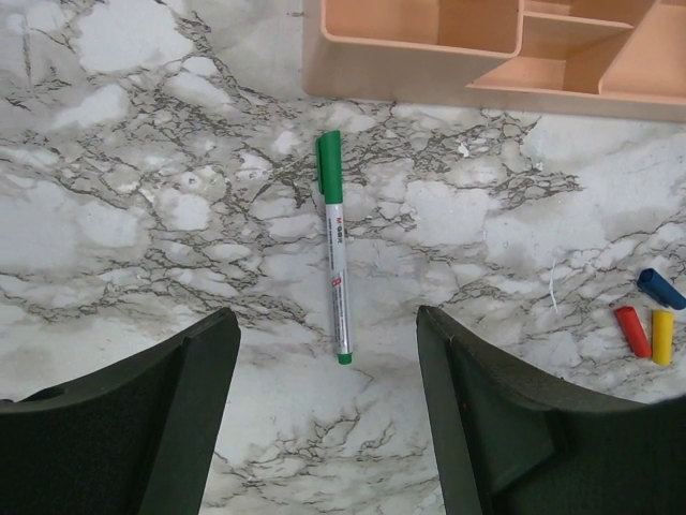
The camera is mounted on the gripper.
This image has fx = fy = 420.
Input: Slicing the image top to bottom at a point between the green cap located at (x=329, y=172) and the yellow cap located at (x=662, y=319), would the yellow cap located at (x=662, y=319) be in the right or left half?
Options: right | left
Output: right
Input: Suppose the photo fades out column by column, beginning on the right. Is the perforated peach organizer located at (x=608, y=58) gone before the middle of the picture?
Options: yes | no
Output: yes
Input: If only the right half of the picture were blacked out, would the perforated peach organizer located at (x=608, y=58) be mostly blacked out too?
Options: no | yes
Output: yes
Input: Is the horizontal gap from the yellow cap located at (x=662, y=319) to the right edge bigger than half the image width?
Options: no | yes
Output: no
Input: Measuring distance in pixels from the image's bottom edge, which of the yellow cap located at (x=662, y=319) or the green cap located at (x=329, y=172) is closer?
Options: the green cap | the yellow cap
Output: the yellow cap
